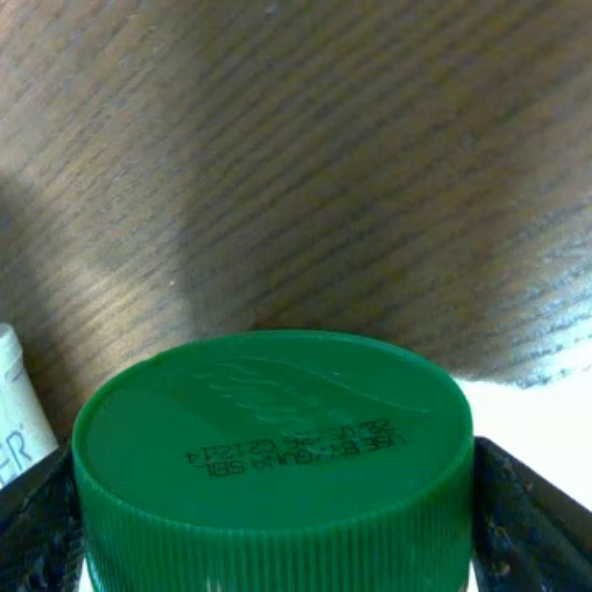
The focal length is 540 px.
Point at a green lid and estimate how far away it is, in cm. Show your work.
Position in the image: (275, 444)
Endpoints: (76, 462), (471, 459)
Size in pixels = √((471 − 76)² + (462 − 459)²) = 395 px
Real size ≈ 5.7 cm
Depth = focal length × real size ÷ size in pixels = 540 × 5.7 ÷ 395 = 7.8 cm
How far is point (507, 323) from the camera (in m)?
0.107
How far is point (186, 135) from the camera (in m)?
0.118
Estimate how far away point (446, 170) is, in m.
0.103
